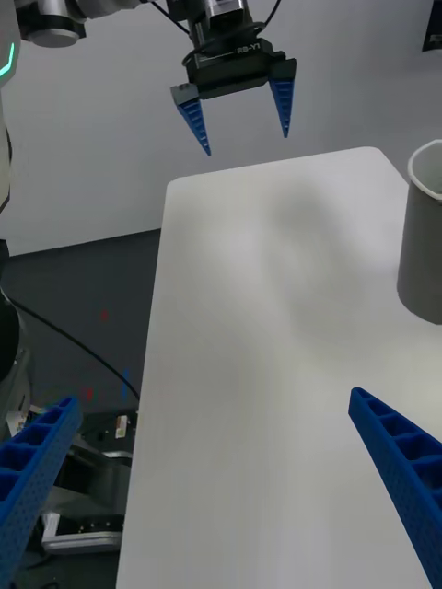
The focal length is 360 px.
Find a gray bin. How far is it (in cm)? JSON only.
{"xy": [425, 239], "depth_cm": 49.0}
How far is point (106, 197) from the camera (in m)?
1.951
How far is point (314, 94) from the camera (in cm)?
166.7
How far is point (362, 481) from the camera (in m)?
0.436
